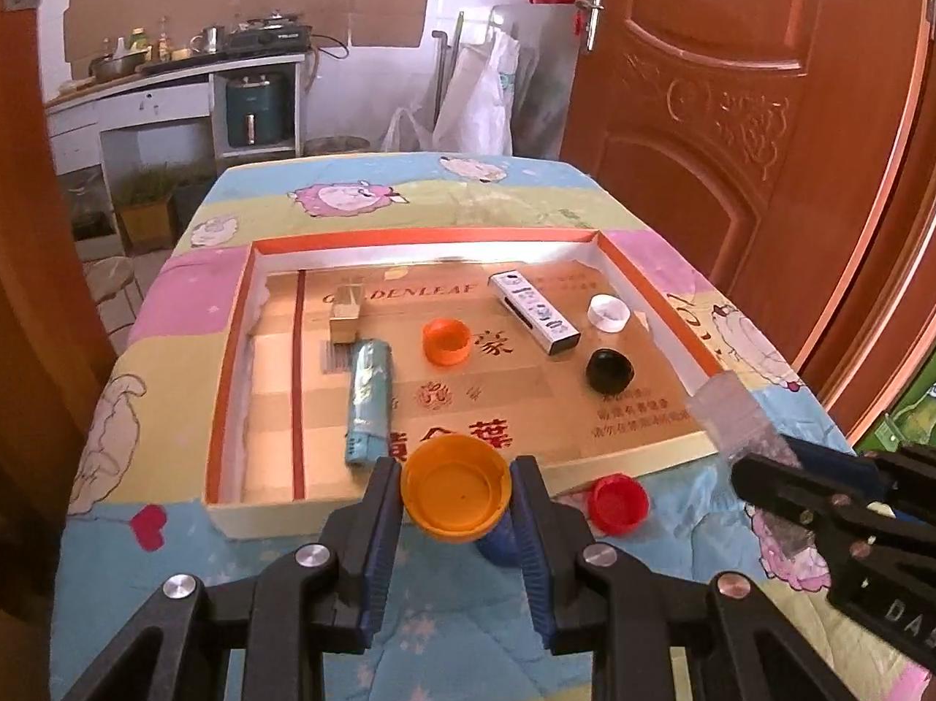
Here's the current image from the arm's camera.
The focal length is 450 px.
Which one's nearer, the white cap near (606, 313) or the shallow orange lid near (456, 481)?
shallow orange lid
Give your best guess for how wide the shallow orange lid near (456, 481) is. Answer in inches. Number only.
1.2
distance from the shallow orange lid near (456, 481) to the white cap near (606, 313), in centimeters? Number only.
22.7
